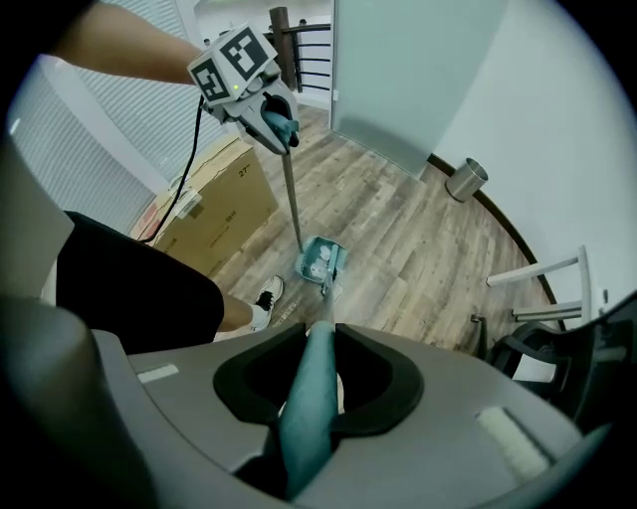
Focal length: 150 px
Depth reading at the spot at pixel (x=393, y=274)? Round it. 79 centimeters
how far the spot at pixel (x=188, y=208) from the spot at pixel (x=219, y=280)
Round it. 51 centimeters
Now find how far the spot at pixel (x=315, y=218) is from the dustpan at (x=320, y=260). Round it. 28 centimeters
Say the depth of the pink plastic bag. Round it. I don't see the pink plastic bag anywhere in the frame.
